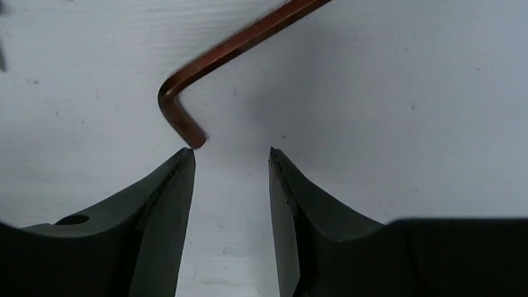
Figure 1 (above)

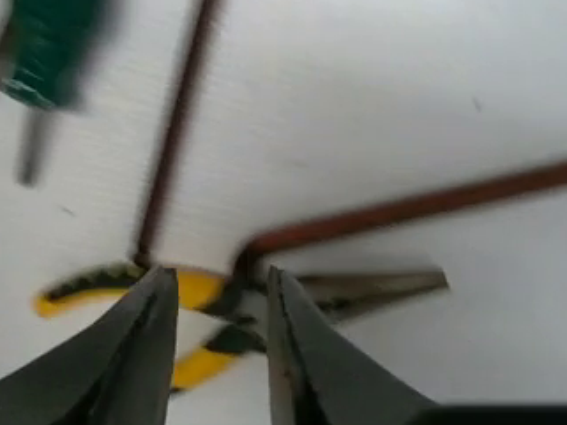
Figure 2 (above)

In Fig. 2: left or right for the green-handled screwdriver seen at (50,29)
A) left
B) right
A) left
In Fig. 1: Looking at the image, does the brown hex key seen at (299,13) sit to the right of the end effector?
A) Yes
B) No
A) Yes
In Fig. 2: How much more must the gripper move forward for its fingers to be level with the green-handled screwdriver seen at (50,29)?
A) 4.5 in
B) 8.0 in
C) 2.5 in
A) 4.5 in
